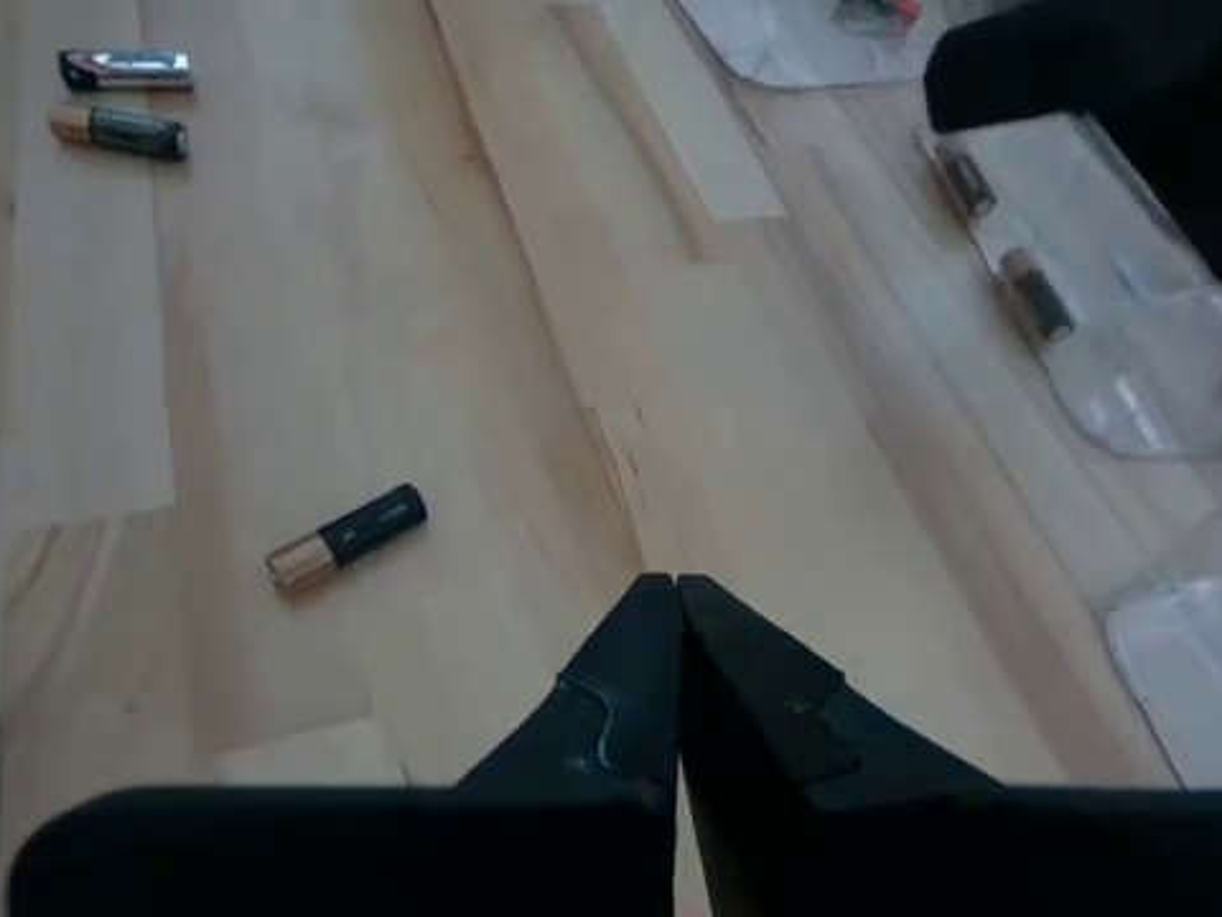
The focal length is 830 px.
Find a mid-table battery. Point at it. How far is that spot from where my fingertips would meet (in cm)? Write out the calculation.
Where the fingertips would meet: pixel (667, 603), depth ≈ 10.9 cm
Mid-table battery: pixel (347, 538), depth ≈ 24.7 cm
Forward = object depth - fingertip depth = 24.7 - 10.9 = 13.8 cm
Right of the fingertips ≈ -8.2 cm
Down from the fingertips ≈ 0.4 cm
Straight-line distance = √(forward² + right² + down²) = √(13.8² + (-8.2)² + 0.4²) = 16.1 cm
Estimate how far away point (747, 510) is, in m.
0.295
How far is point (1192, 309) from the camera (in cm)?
41.5
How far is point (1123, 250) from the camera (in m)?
0.431
